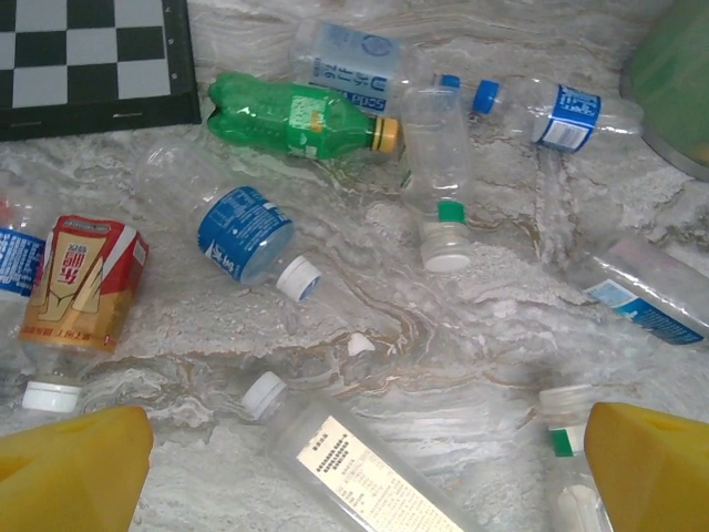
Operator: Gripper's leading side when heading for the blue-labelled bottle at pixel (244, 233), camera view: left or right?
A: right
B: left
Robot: B
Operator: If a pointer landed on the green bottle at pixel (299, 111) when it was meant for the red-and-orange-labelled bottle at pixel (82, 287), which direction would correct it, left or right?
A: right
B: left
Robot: B
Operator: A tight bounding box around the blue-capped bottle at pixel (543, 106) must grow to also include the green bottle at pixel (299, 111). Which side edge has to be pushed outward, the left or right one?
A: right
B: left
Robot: B
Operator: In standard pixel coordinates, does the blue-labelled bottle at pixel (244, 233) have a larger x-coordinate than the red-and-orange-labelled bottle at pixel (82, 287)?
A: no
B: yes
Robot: B
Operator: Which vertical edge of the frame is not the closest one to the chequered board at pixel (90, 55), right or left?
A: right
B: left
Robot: A
